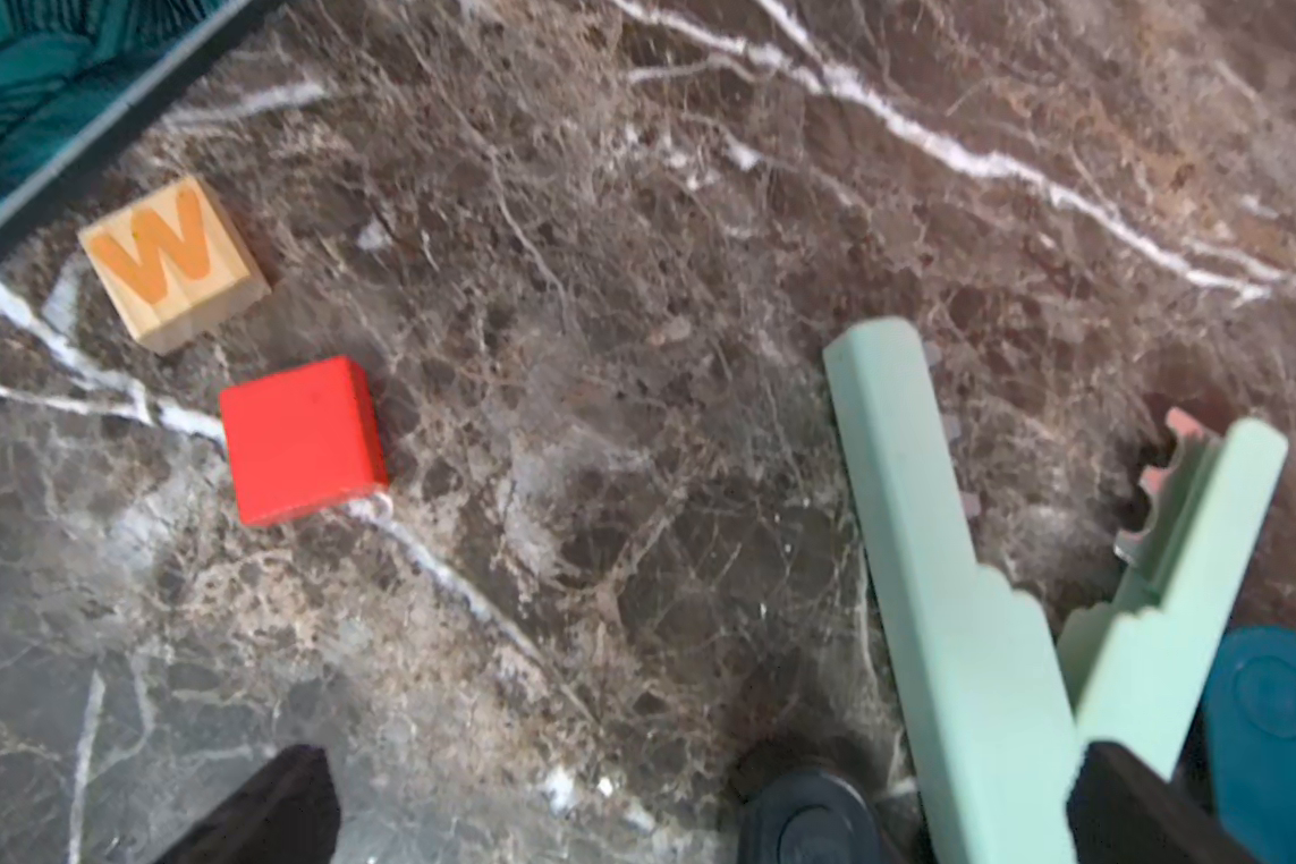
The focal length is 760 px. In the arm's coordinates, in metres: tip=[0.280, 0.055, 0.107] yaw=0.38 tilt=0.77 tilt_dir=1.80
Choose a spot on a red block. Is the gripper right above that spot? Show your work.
Red block: at (304, 445)
Where the gripper would land: (642, 689)
Gap right in the picture ≈ -0.079 m
Gap up in the picture ≈ 0.052 m
Picture right, in the arm's axes = (cos(yaw), sin(yaw)) = (cos(0.38), sin(0.38)) = (0.929, 0.371)
Picture up, in the arm's axes = (-sin(yaw), cos(yaw)) = (-0.371, 0.929)
Move = gap right × picture right + gap up × picture up = -0.079 × (0.929, 0.371) + 0.052 × (-0.371, 0.929) = (-0.093, 0.019) m
Target = tip + move = (0.280, 0.055) + (-0.093, 0.019) = (0.187, 0.074) m
Distance to move = √((-0.093)² + 0.019²) = 0.095 m
Lined up (within 0.02 m)? 0.095 ≥ 0.02, so no
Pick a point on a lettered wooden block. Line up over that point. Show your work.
Lettered wooden block: at (168, 255)
Where the gripper would land: (642, 689)
Gap right in the picture ≈ -0.116 m
Gap up in the picture ≈ 0.095 m
Picture right, in the arm's axes = (cos(yaw), sin(yaw)) = (cos(0.38), sin(0.38)) = (0.929, 0.371)
Picture up, in the arm's axes = (-sin(yaw), cos(yaw)) = (-0.371, 0.929)
Move = gap right × picture right + gap up × picture up = -0.116 × (0.929, 0.371) + 0.095 × (-0.371, 0.929) = (-0.143, 0.045) m
Target = tip + move = (0.280, 0.055) + (-0.143, 0.045) = (0.137, 0.100) m
Distance to move = √((-0.143)² + 0.045²) = 0.150 m
Lined up before moving (within 0.02 m)? 0.150 ≥ 0.02, so no
